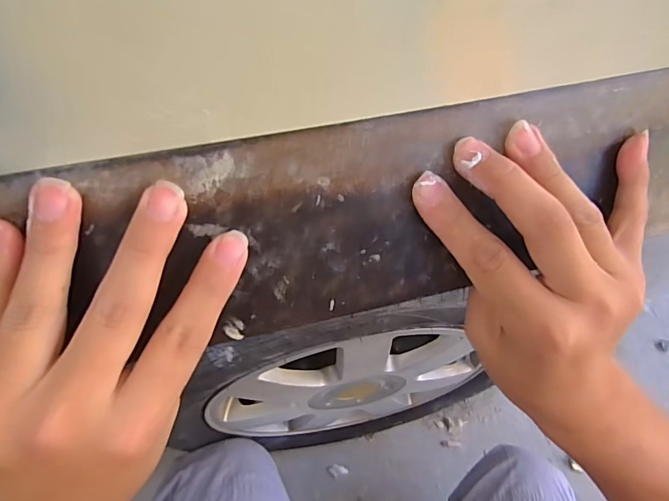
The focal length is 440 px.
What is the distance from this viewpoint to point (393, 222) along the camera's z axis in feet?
0.659

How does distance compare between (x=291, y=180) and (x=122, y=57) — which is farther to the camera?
(x=291, y=180)

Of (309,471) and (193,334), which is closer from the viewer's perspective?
(193,334)

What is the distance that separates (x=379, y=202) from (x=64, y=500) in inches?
7.00

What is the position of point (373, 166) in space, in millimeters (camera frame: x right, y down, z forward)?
(18, -37, 190)

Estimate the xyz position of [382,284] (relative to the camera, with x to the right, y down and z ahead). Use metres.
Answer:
(0.024, 0.016, 0.211)

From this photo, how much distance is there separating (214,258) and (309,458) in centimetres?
75.9

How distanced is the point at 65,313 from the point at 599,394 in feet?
0.828

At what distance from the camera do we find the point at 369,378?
628 mm

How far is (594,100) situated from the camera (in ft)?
0.640

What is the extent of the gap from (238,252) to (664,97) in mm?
219

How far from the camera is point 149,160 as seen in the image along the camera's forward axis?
17.9 centimetres

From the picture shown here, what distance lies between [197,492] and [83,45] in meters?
0.580

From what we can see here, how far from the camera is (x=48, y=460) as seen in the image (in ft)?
0.554

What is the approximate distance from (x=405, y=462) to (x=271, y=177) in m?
0.807

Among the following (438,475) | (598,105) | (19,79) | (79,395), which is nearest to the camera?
(19,79)

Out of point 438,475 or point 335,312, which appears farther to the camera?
point 438,475

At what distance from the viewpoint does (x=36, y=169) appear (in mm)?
174

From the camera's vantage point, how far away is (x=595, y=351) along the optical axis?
19.3 cm

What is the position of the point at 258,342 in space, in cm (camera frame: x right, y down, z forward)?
(-6.8, 8.6, 41.2)

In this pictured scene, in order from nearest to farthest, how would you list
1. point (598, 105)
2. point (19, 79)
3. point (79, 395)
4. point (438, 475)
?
point (19, 79)
point (79, 395)
point (598, 105)
point (438, 475)

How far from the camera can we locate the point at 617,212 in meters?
0.208

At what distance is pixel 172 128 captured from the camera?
0.173 meters
